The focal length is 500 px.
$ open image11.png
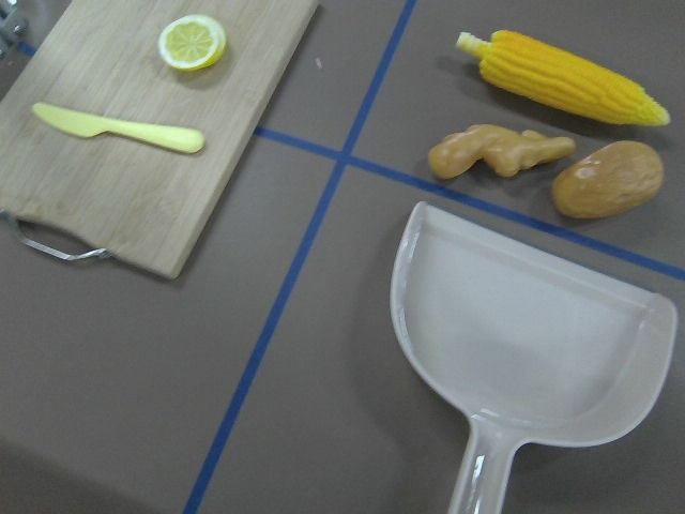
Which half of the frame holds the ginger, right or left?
right
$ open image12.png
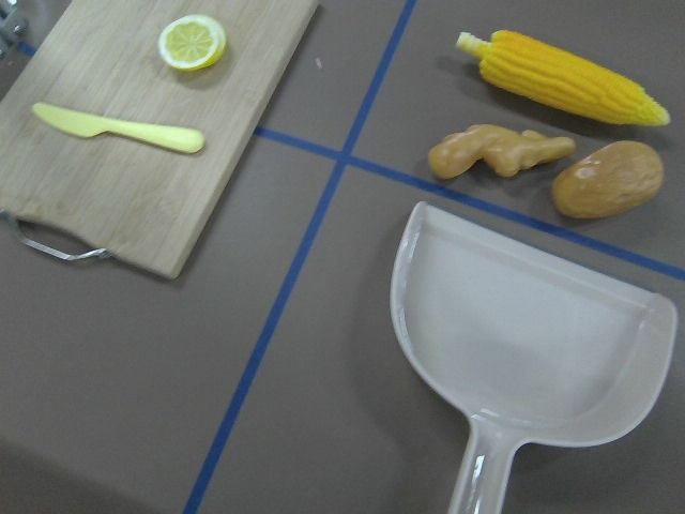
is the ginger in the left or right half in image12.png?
right
